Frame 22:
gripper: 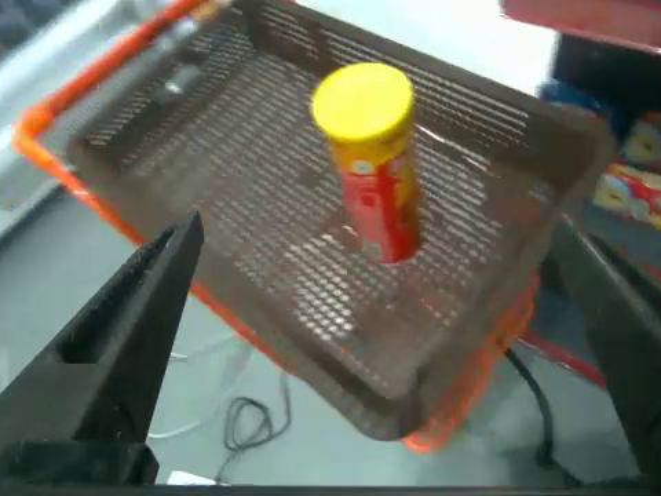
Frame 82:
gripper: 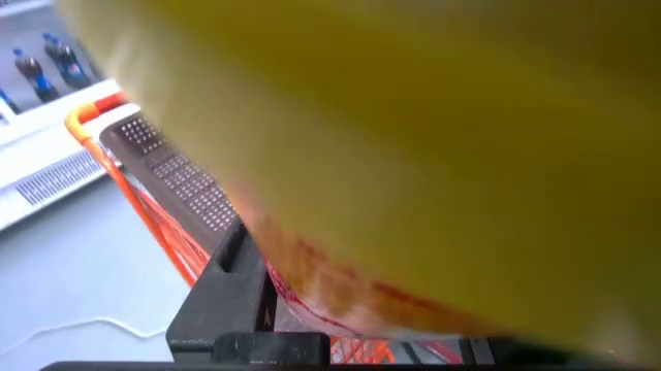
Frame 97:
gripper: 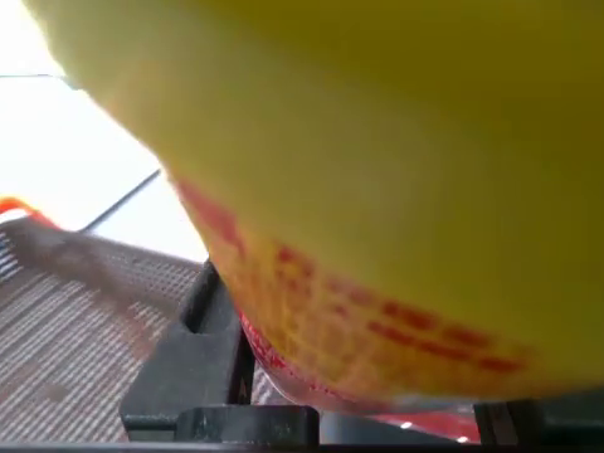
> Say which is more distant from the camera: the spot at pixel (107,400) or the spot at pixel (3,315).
The spot at pixel (3,315)
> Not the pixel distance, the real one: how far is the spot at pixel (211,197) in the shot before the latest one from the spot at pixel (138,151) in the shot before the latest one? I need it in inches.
7.4 inches
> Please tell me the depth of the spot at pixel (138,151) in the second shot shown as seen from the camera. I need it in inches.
23.5 inches
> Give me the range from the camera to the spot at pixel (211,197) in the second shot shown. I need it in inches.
20.7 inches
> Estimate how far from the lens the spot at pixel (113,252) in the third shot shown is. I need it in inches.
22.0 inches
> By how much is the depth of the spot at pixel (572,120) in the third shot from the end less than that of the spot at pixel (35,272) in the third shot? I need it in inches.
6.7 inches
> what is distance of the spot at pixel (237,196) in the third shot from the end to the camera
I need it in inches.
23.0 inches
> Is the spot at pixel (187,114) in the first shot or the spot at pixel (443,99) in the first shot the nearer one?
The spot at pixel (443,99) in the first shot
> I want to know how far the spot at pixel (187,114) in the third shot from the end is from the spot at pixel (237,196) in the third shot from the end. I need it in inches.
6.5 inches
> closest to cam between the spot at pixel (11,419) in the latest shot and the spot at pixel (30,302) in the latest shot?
The spot at pixel (11,419) in the latest shot
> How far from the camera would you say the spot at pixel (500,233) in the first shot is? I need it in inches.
19.1 inches
